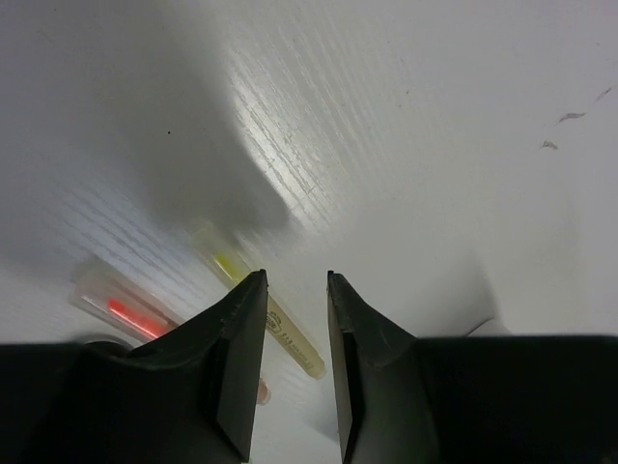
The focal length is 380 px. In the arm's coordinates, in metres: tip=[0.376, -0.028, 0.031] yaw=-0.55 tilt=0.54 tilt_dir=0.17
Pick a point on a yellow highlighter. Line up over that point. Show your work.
Yellow highlighter: pixel (222, 258)
Spot straight below the gripper: (275, 250)
Error right in the image: about -0.024 m
Error up in the image: about 0.002 m
Image right, in the arm's axes = (cos(yaw), sin(yaw)) = (cos(-0.55), sin(-0.55)) = (0.853, -0.523)
Image up, in the arm's axes = (-sin(yaw), cos(yaw)) = (0.523, 0.853)
Move = error right * image right + error up * image up = -0.024 * (0.853, -0.523) + 0.002 * (0.523, 0.853) = (-0.019, 0.014) m
Goal = tip + move = (0.376, -0.028) + (-0.019, 0.014) = (0.357, -0.014) m
Length of the move = sqrt((-0.019)^2 + 0.014^2) = 0.024 m
Lined up to begin with (within 0.02 m)? 0.024 >= 0.02, so no
